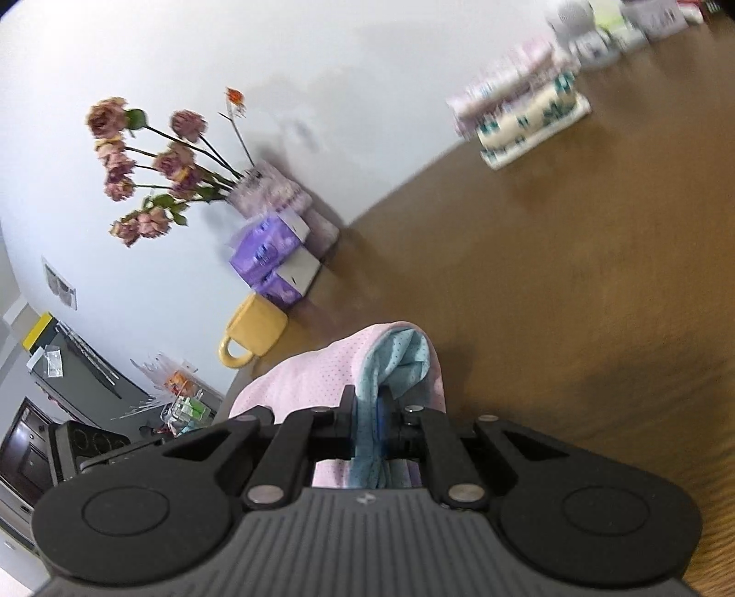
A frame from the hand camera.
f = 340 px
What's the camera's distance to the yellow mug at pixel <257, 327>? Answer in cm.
Its depth is about 56.7cm.
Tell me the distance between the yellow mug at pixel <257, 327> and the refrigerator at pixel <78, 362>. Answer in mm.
It comes to 2678mm.
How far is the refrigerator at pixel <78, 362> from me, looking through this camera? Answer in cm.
204.4cm.
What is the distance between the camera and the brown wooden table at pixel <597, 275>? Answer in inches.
Roughly 7.0in.
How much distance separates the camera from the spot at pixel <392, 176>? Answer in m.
Looks like 0.676m.
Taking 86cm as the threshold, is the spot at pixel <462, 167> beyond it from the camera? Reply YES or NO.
NO.
